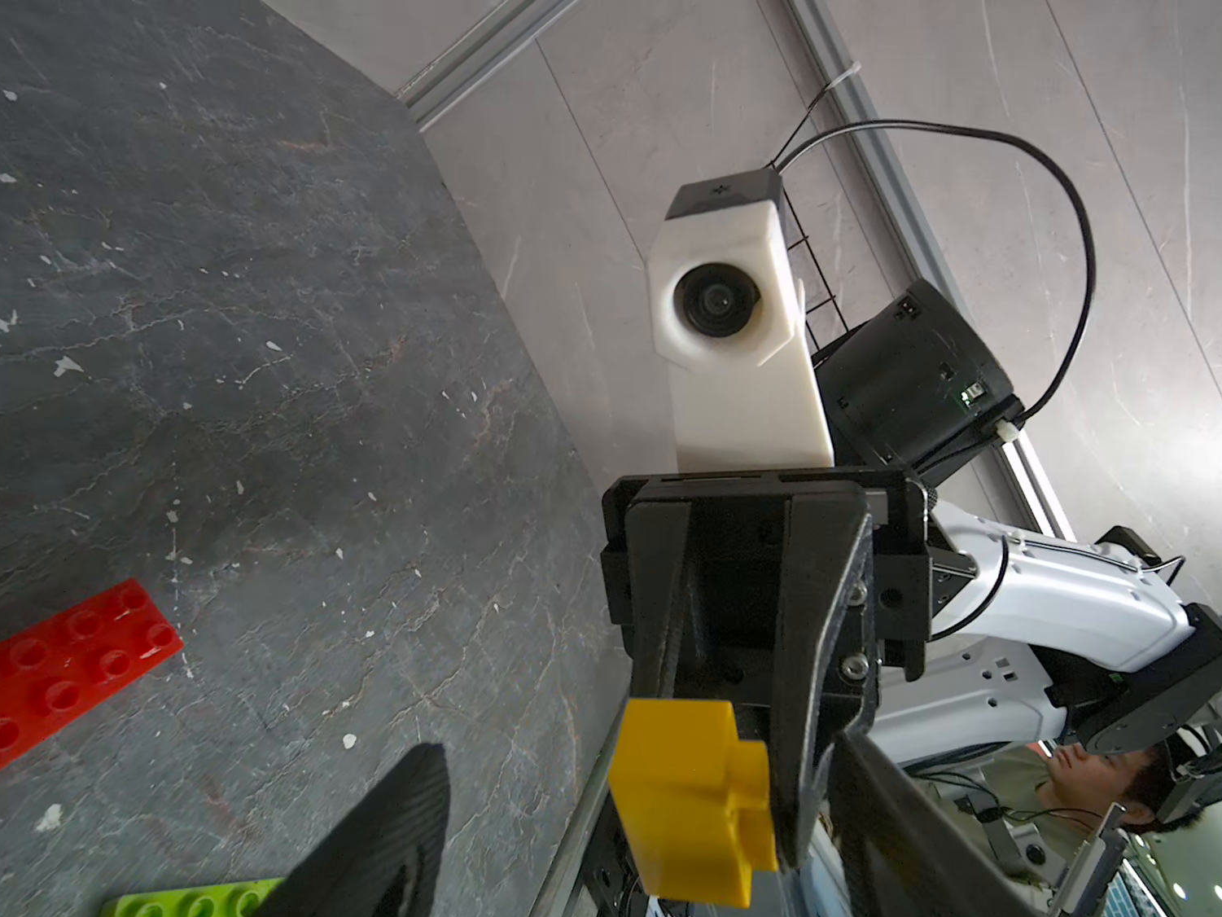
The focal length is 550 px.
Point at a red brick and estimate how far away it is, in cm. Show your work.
Position in the image: (39, 669)
Endpoints: (3, 641), (58, 730)
Apparent size = √((58 - 3)² + (730 - 641)²) = 105 px
Actual size ≈ 3.1 cm
Depth = focal length × actual size / apparent size = 550 × 3.1 / 105 = 16.2 cm
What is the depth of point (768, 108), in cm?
67.0
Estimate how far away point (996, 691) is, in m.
0.380
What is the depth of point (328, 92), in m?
0.544
